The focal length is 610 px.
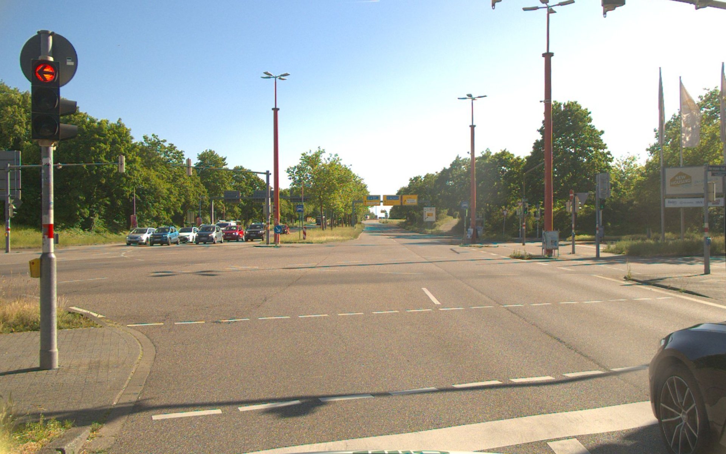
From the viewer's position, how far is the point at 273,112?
1883 inches

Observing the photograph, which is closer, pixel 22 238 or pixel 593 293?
pixel 593 293

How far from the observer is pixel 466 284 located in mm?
16169

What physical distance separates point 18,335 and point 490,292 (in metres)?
9.74

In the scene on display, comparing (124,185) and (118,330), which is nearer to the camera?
(118,330)

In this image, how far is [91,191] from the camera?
64.7 meters

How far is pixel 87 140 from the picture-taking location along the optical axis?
63.0 metres

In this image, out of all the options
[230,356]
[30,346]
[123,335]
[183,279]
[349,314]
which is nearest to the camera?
[230,356]

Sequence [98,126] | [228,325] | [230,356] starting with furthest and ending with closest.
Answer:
[98,126], [228,325], [230,356]

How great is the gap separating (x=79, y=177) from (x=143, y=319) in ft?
192

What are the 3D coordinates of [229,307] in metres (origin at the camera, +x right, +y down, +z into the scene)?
(-2.67, 1.53, 11.70)

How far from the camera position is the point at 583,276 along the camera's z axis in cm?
1894

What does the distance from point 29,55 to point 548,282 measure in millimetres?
13844

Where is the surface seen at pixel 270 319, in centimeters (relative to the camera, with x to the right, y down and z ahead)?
(-165, 154, 1025)

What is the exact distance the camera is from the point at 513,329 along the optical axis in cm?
936

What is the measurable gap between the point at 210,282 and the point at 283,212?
27.5m

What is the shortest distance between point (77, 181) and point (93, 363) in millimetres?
61128

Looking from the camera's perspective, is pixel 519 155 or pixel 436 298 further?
pixel 519 155

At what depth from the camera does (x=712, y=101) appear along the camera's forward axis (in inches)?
1546

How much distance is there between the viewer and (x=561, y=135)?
2568 inches

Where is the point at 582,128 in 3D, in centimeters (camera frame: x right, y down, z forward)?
(2254, -952, 6442)

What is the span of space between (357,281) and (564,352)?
383 inches

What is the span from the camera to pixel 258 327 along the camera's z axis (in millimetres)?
9556
